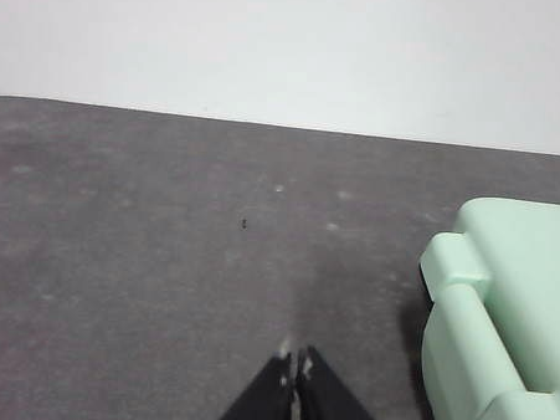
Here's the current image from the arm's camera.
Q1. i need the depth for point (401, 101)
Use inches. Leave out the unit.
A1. 27.9

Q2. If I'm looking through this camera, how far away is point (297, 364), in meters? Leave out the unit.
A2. 0.119

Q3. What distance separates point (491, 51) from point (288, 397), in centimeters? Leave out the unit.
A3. 67.2

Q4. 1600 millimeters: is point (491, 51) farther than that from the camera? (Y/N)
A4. N

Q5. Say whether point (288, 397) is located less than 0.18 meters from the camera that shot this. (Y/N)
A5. Y

